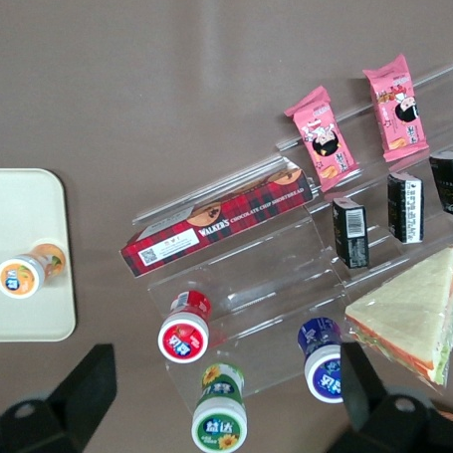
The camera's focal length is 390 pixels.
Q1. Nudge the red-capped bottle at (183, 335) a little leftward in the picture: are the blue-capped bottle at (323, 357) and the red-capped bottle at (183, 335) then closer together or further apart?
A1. further apart

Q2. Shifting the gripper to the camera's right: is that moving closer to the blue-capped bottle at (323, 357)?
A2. yes

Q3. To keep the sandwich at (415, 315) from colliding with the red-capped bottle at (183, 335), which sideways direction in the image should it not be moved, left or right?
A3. left

